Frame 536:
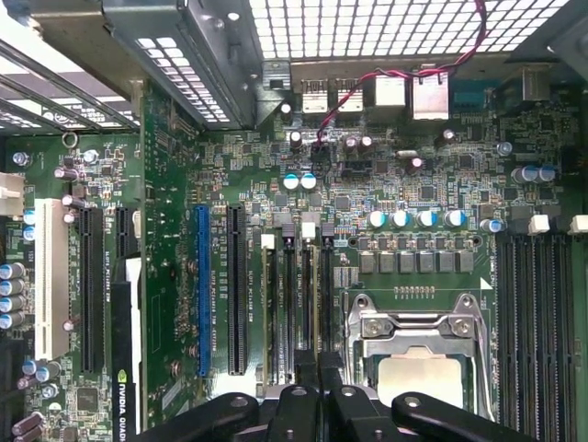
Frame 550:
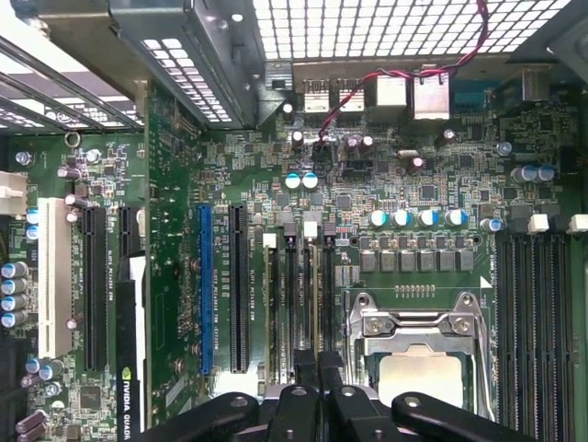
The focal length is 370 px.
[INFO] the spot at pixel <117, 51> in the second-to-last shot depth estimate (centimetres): 11.3
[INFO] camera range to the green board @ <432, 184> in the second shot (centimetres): 19.9
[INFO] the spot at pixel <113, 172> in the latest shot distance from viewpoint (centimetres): 20.7
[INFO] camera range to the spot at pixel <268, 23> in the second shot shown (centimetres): 13.6
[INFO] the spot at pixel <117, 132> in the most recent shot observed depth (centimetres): 20.7
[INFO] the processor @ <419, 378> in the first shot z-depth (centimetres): 18.8
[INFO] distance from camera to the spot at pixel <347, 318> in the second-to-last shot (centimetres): 19.5
